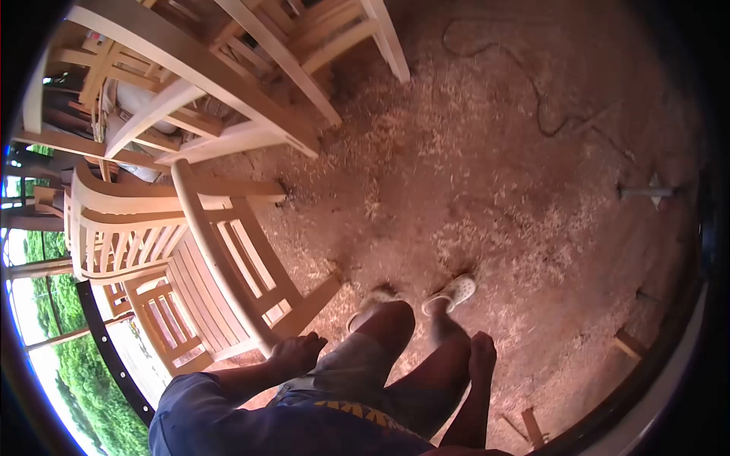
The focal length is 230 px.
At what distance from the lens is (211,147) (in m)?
0.86

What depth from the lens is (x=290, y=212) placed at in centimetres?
110.1

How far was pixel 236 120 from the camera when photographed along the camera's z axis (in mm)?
1110

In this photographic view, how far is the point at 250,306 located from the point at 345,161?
747mm

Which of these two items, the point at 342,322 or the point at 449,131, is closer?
the point at 449,131

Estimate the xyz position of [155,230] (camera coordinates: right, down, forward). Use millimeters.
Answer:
(-709, 33, 577)

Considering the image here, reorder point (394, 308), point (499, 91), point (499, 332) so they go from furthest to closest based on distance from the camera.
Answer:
point (499, 332), point (499, 91), point (394, 308)

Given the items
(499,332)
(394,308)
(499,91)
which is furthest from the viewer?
(499,332)

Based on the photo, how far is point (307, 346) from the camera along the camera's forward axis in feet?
1.48

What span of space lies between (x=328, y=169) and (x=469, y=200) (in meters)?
0.65

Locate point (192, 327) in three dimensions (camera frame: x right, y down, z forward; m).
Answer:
(-0.834, 0.532, 0.848)

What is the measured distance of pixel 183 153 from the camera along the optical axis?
0.88m

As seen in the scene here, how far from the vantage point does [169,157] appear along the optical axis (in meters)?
0.92

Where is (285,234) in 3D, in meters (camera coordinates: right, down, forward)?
(-0.371, 0.068, 1.124)

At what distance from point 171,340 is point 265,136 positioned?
102.0 centimetres

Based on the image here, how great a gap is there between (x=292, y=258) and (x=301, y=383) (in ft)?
2.51

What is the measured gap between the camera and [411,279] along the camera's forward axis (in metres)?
1.00

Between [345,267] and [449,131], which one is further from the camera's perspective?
[345,267]

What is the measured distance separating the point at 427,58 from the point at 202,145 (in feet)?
3.76

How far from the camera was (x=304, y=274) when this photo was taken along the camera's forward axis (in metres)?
1.12

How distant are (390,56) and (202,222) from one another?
2.995 feet

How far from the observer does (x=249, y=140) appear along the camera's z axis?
2.718 ft
